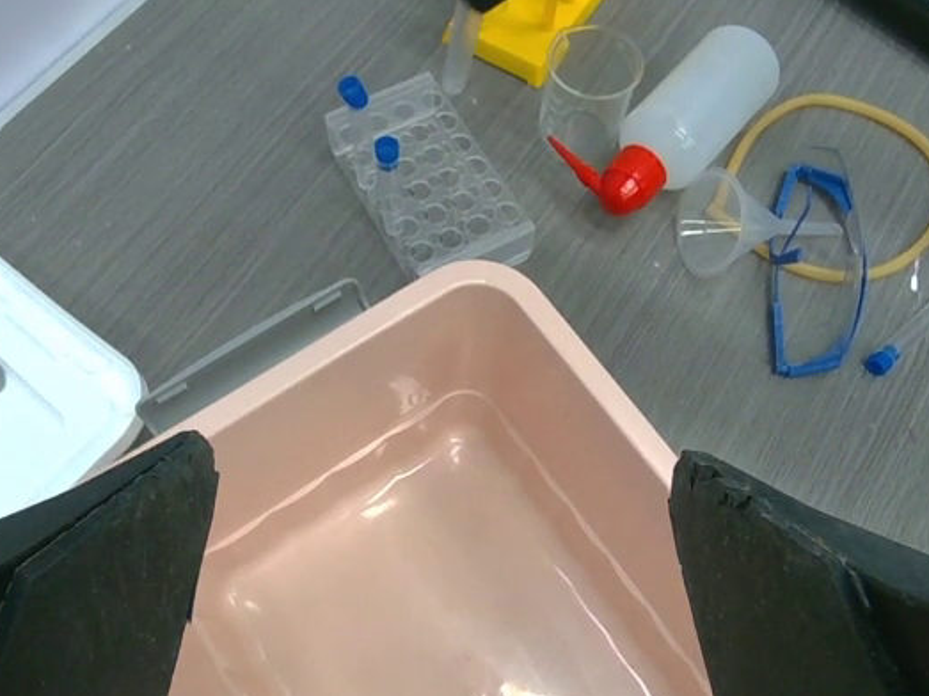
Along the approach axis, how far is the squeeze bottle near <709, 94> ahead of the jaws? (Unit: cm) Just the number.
34.7

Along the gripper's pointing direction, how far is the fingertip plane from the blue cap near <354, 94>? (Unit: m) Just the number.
0.301

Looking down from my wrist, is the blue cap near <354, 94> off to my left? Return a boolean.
True

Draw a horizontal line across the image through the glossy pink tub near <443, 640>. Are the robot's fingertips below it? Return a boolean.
False

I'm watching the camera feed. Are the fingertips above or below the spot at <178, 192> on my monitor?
Below

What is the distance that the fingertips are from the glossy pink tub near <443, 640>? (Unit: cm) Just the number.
27.3

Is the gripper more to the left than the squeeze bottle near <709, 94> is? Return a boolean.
True

